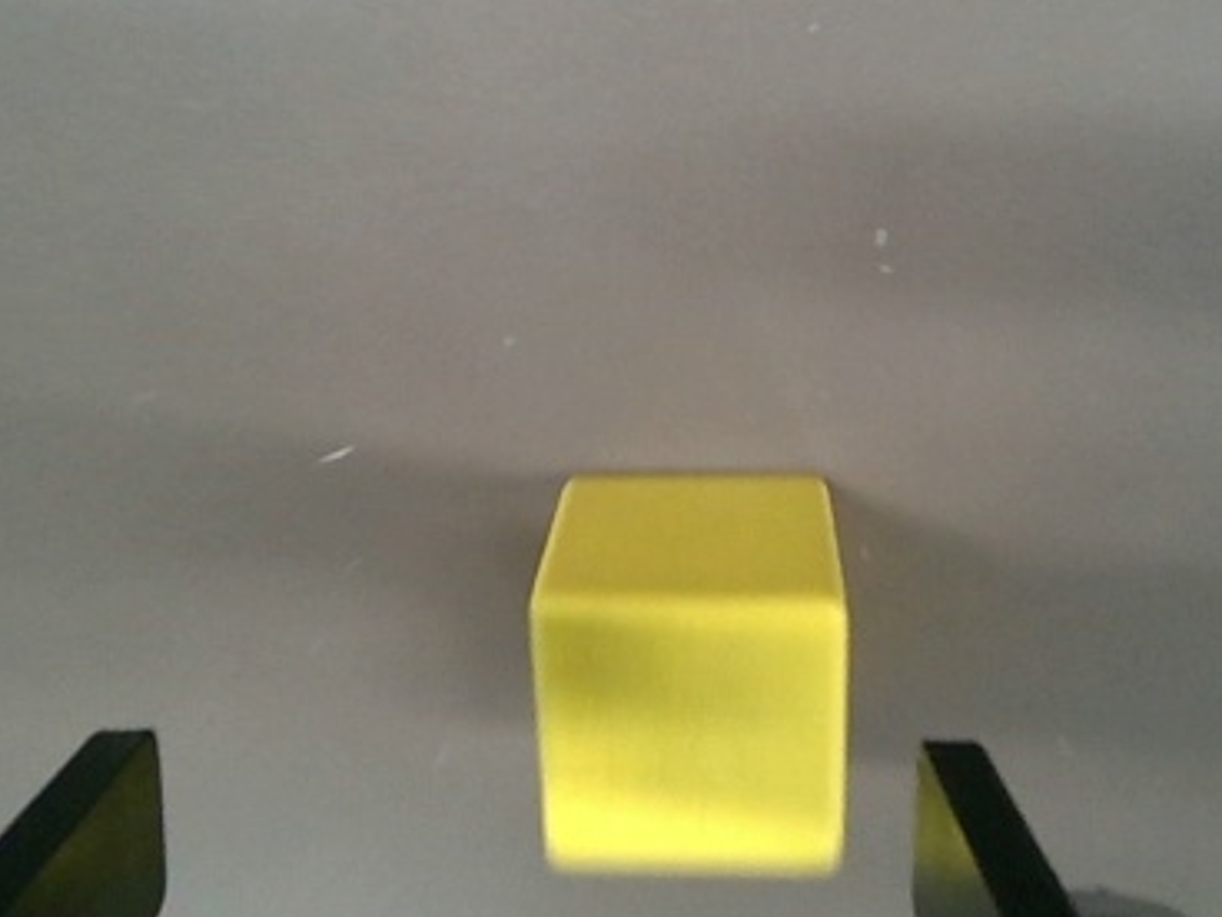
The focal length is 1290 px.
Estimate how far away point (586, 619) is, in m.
0.199
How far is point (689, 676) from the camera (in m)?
0.200
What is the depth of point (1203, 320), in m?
0.225
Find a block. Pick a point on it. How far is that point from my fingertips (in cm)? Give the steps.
Where the fingertips would meet: at (551, 772), depth ≈ 16.4 cm
Block: at (689, 612), depth ≈ 19.8 cm
Ahead = object depth - fingertip depth = 19.8 - 16.4 = 3.4 cm
Right of the fingertips ≈ 1.9 cm
Down from the fingertips ≈ -1.2 cm
Straight-line distance = sqrt(ahead^2 + right^2 + down^2) = sqrt(3.4^2 + 1.9^2 + (-1.2)^2) = 4.1 cm
